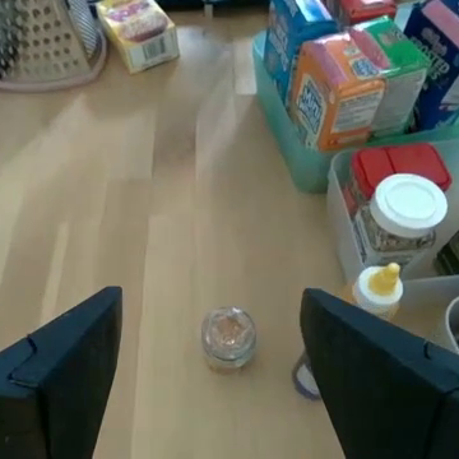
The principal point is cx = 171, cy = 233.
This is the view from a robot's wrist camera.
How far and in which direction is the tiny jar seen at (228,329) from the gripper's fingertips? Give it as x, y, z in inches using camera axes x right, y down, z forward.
[1.2, 1.9, 7.2]
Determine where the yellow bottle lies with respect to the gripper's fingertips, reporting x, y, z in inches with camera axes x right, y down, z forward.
[4.6, 0.7, 5.8]
